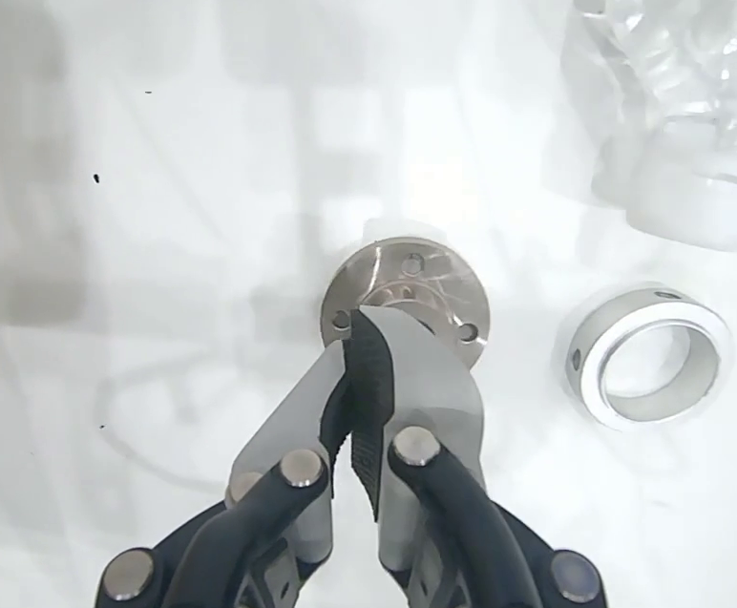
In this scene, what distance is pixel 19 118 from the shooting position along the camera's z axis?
0.15m

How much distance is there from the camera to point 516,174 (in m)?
0.14

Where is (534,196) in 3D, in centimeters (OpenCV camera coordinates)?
(5.2, -3.3, 14.5)

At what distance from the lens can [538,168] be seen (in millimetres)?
141

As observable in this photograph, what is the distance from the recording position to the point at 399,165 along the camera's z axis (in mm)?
145

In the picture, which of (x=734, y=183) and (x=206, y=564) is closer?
(x=206, y=564)

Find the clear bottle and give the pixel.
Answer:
(731, 22)

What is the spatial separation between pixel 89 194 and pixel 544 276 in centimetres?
15.5

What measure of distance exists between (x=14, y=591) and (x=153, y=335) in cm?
18.8

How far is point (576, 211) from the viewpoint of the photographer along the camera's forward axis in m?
0.14

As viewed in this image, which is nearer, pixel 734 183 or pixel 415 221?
pixel 734 183

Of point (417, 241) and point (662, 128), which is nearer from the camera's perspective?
point (662, 128)

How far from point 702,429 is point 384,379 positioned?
14.1 cm

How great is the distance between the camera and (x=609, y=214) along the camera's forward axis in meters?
0.14

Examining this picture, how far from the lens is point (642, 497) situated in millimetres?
184

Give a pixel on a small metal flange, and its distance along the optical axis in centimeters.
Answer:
(433, 288), 15.4 centimeters

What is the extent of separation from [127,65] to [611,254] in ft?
0.53

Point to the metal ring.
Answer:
(584, 359)

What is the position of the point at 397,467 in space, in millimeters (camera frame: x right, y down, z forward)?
(5, 30, 81)

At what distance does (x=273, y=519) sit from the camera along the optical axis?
0.247ft
